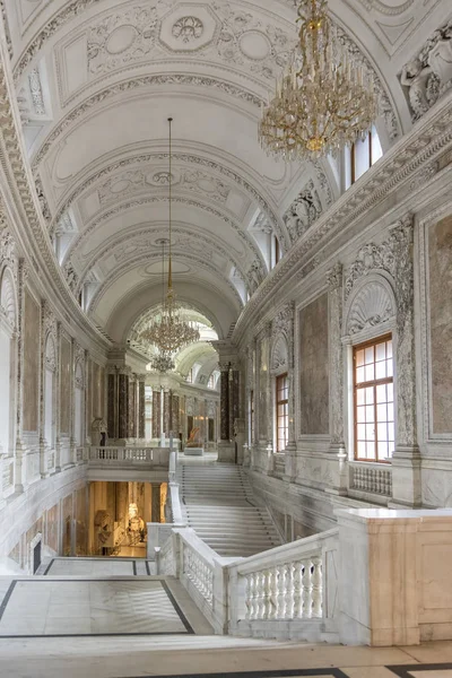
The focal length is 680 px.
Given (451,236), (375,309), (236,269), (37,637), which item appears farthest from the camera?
(236,269)

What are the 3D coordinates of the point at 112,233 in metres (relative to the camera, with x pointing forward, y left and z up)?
(22.36, 3.72, 3.46)

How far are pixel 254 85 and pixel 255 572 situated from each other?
9750 millimetres

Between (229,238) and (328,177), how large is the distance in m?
9.02

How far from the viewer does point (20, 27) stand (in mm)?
9844

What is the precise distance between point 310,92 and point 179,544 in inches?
305

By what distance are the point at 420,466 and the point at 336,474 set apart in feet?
11.0

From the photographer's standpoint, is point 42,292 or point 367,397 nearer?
point 367,397

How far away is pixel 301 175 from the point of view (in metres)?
14.8

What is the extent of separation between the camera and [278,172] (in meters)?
15.8

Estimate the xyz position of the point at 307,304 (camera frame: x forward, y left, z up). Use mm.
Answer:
(15227, -1827, 769)

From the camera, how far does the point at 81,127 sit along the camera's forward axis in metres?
14.7

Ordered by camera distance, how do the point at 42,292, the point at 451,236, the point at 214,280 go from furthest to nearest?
1. the point at 214,280
2. the point at 42,292
3. the point at 451,236

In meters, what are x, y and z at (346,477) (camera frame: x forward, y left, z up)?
(12.27, -2.16, -2.49)

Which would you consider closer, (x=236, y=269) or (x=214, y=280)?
(x=236, y=269)

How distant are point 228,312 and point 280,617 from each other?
23.8 m

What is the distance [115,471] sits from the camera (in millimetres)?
24469

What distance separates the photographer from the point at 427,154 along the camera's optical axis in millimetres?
9367

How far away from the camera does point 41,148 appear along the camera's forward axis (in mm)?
13250

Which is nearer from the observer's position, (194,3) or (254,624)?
(254,624)

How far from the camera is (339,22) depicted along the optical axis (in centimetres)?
1040

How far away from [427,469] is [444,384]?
1.24 metres

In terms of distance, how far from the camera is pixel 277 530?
1678cm
